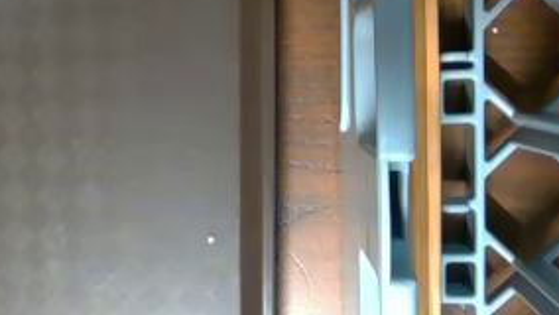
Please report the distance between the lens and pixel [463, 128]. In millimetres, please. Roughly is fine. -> 247
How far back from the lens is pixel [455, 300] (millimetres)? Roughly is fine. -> 248
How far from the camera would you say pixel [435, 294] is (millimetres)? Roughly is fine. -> 239
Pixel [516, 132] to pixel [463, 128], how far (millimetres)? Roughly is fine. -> 18
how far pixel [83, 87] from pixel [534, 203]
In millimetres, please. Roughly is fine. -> 183
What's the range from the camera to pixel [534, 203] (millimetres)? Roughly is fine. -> 258
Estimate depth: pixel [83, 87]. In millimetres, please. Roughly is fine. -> 263
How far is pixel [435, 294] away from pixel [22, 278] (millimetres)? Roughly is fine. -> 173
